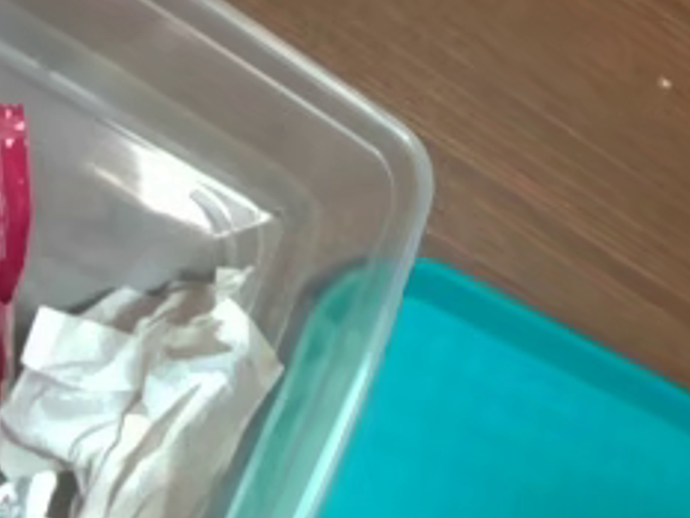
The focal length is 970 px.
What is the direct line distance between the point at [111, 87] and the point at [42, 128]?
a. 46 mm b. 27 mm c. 10 mm d. 16 mm
=> b.
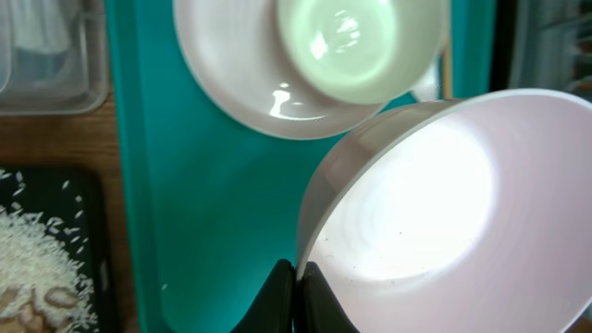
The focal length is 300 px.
What is the direct line distance between the point at [398, 137] and the point at [74, 124]?
a. 252 mm b. 176 mm c. 123 mm d. 360 mm
=> a.
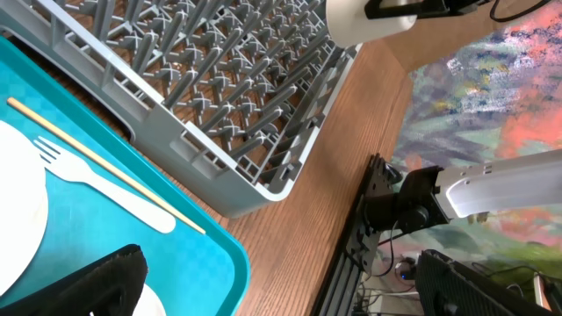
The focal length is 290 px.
What is the direct line distance between the point at [251, 265] and the point at [350, 35]?
a. 1096 mm b. 170 mm c. 588 mm d. 316 mm
=> d.
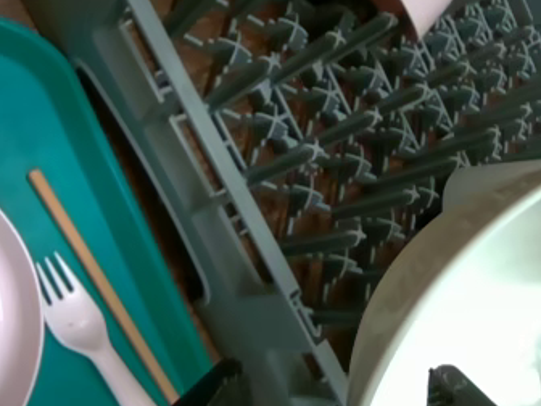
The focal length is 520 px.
What is the direct line distance between the point at [187, 174] and the point at [445, 174]?
a. 64 mm b. 116 mm c. 210 mm d. 383 mm
=> c.
